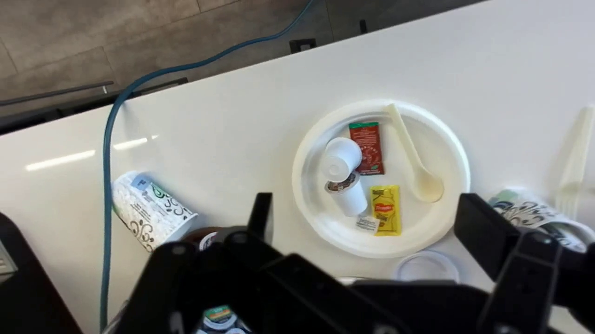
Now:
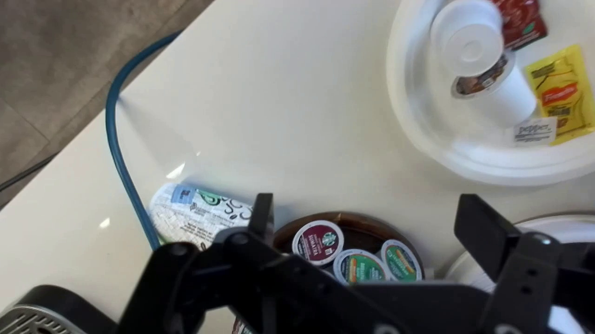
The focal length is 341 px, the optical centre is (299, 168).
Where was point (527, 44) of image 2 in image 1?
[373, 174]
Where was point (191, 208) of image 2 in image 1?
[143, 194]
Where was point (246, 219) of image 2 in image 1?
[178, 214]
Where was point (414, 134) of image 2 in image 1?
[300, 200]
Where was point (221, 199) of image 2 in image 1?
[165, 195]
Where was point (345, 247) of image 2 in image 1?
hidden
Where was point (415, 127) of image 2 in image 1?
[301, 196]
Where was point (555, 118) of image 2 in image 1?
[378, 220]
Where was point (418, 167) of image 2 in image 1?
[299, 220]
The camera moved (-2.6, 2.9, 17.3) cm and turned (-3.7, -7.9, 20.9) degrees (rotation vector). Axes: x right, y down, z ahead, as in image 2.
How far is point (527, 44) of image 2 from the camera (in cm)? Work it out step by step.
Same point in image 1: (373, 174)
Lens distortion: small
Corrected for the turn = (373, 174) rotated by (3.7, 7.9, -20.9) degrees = (416, 115)
Shift in x = 416 - 527 = -111 px
Pixels from centre = 416 - 299 = 117 px
Depth = (focal length × move right - pixels from centre × move ahead) / shift = (341 × (-2.6) - 117 × 17.3) / (-111) = (-886.6 - 2024.1) / (-111) = -2910.7 / (-111) = 26.2 cm
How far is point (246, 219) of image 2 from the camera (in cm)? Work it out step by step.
Same point in image 1: (178, 214)
Lens distortion: small
Corrected for the turn = (178, 214) rotated by (3.7, 7.9, -20.9) degrees = (248, 221)
Shift in x = 248 - 246 = 2 px, too small to triangulate
Depth by eye ≈ 33.4 cm
